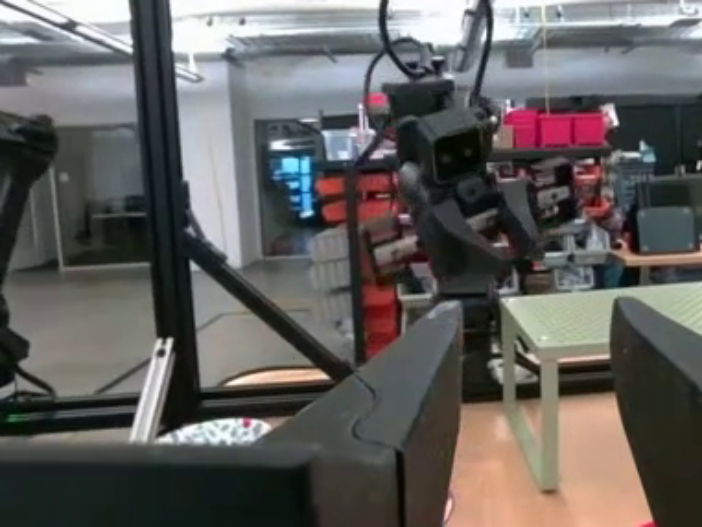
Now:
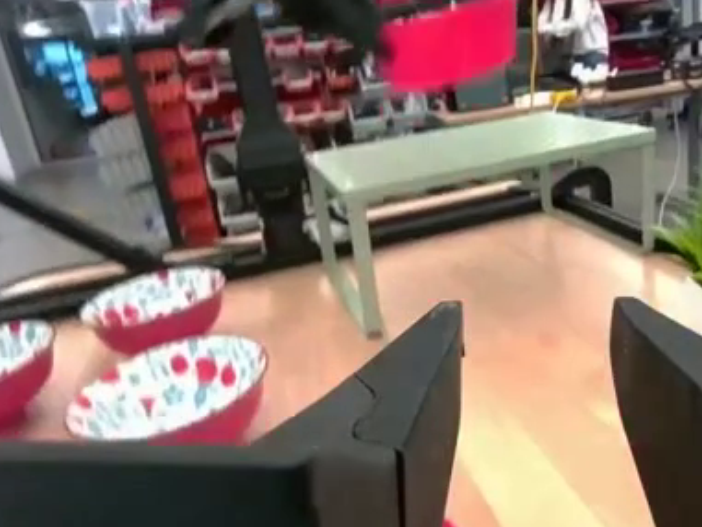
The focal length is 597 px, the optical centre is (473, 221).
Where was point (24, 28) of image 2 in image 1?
[273, 143]
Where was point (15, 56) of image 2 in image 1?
[262, 165]
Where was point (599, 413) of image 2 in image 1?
out of view
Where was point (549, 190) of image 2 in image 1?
out of view
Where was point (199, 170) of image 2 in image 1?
[391, 283]
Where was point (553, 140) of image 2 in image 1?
out of view
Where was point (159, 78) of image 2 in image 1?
[370, 196]
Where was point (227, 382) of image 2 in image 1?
hidden
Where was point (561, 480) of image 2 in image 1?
out of view
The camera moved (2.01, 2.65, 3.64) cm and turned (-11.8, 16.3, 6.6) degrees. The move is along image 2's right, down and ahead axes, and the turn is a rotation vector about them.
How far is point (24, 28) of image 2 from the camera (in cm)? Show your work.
Same point in image 1: (273, 143)
Lens distortion: small
Corrected for the turn = (273, 143) rotated by (11.8, -16.3, -6.6) degrees = (22, 29)
Shift in x = 22 - 24 = -2 px, too small to triangulate
Depth by eye ≈ 405.4 cm
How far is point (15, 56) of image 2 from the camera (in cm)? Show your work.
Same point in image 1: (262, 165)
Lens distortion: small
Corrected for the turn = (262, 165) rotated by (11.8, -16.3, -6.6) degrees = (13, 57)
Shift in x = 13 - 15 = -2 px, too small to triangulate
Depth by eye ≈ 408.1 cm
